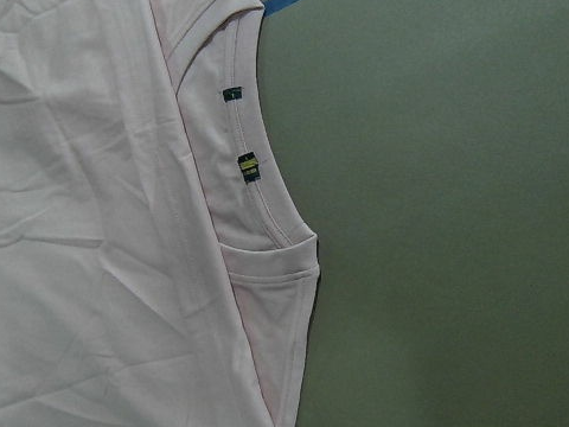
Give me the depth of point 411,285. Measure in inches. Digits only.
12.3
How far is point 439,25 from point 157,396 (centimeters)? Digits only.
29.3
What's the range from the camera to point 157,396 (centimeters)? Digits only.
36.4
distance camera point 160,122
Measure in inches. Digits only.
14.9
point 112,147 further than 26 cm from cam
yes
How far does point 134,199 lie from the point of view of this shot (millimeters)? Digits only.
382
